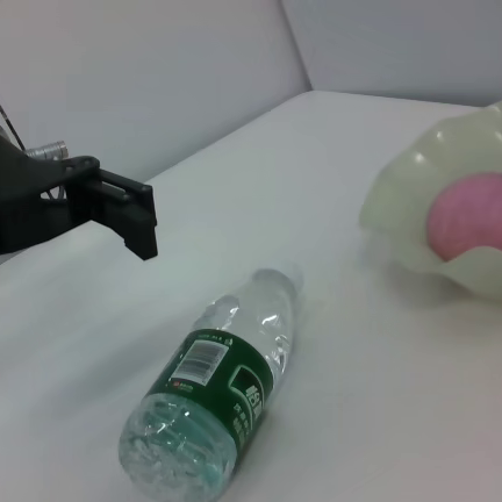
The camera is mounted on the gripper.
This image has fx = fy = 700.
Question: With y measured upward from the image's bottom edge, is the y of the pink fruit seen at (x=492, y=209) greater than the y of the bottle seen at (x=184, y=438)?
Answer: yes

Question: If the image is revealed gradually from the bottom up, which of the bottle seen at (x=184, y=438) or the pink fruit seen at (x=492, y=209) appears last?
Answer: the pink fruit

Question: If the pink fruit seen at (x=492, y=209) and the bottle seen at (x=184, y=438) exchange spots in this image, where does the pink fruit seen at (x=492, y=209) sit relative to the bottle seen at (x=184, y=438), right or left?
Answer: left

Question: Which of the two gets the larger horizontal pixel coordinate, the bottle seen at (x=184, y=438) or the pink fruit seen at (x=492, y=209)?
Answer: the pink fruit

